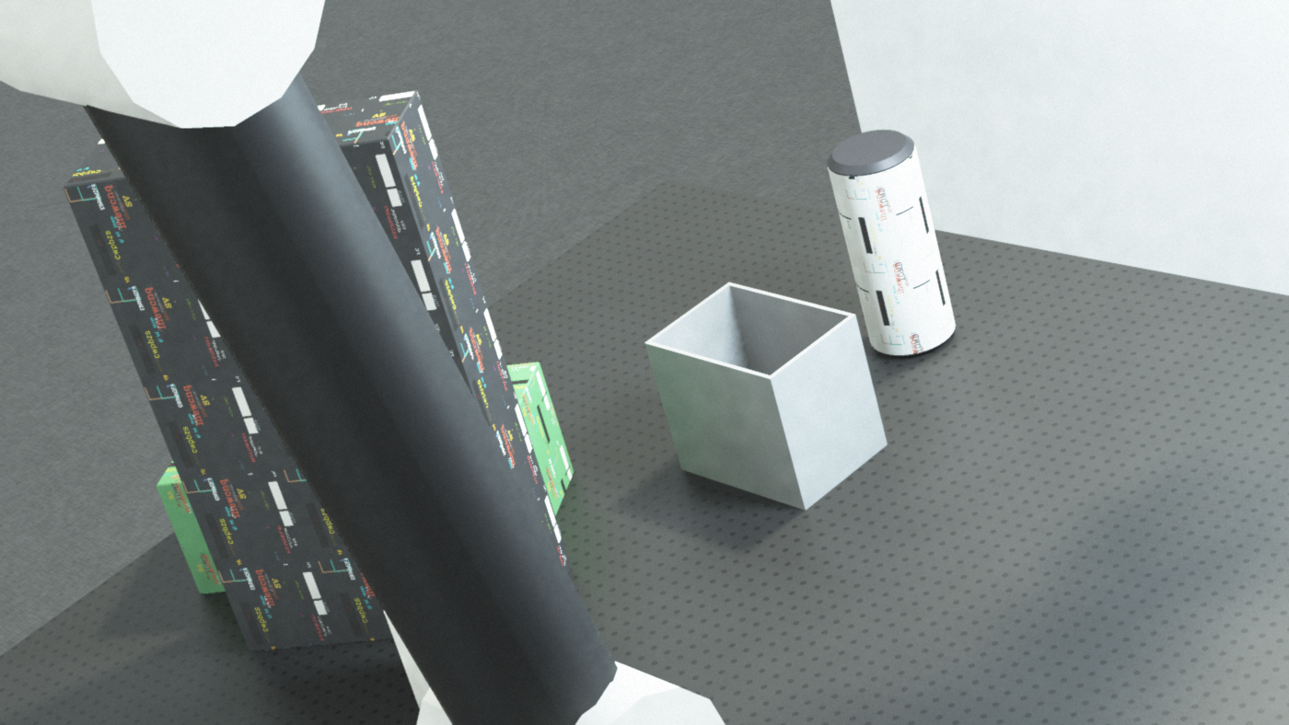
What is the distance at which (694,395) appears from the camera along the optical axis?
1.525 metres

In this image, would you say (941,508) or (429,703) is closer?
(429,703)

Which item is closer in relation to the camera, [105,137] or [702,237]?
[105,137]

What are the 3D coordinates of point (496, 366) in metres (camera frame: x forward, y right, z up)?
(1.435, -0.080, -0.002)

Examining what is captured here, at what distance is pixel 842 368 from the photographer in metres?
1.502

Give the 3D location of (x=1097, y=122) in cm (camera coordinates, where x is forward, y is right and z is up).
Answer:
(191.1, 32.6, 17.2)

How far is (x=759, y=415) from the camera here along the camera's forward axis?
1489mm

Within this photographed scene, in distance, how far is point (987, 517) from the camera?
1.453 m

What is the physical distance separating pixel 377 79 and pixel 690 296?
123.65 inches

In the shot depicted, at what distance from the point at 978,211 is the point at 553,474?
59.6 centimetres

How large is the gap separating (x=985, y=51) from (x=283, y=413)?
103.9cm

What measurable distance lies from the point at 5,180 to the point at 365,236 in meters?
4.016

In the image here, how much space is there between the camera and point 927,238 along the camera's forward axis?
62.53 inches

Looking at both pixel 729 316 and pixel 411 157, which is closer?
pixel 411 157

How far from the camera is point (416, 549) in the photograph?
1052 millimetres

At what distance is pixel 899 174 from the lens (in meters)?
1.559

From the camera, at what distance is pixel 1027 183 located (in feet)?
6.538

